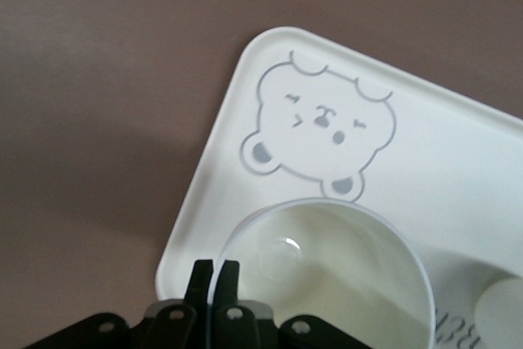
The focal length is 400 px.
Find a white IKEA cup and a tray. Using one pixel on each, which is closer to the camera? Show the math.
White IKEA cup: at (323, 258), depth ≈ 20.0 cm
Tray: at (318, 118), depth ≈ 28.6 cm
Comparison: 20.0 < 28.6
Answer: white IKEA cup
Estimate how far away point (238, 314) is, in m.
0.12
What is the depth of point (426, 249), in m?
0.29
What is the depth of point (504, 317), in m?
0.26
